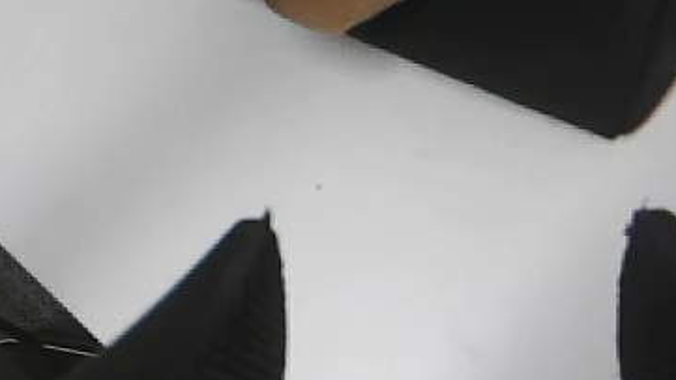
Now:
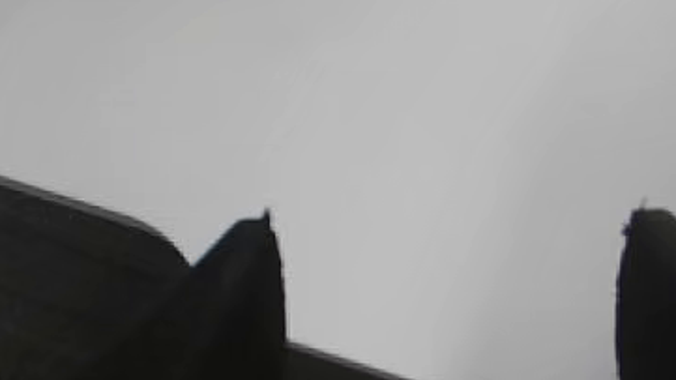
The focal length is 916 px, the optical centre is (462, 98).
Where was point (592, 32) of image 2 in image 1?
out of view
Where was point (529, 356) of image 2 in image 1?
out of view
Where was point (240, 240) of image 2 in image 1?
on the gripper
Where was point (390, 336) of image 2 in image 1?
out of view
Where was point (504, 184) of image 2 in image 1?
out of view
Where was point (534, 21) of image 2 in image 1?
out of view
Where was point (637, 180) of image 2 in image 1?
out of view
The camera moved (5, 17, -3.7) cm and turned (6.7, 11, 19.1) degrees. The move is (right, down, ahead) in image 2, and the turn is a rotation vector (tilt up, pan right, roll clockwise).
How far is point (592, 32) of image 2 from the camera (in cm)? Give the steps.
Match in image 1: out of view, so can't triangulate
Estimated depth ≈ 37.0 cm
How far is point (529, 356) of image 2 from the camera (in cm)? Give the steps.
Match in image 1: out of view, so can't triangulate
Estimated depth ≈ 31.8 cm
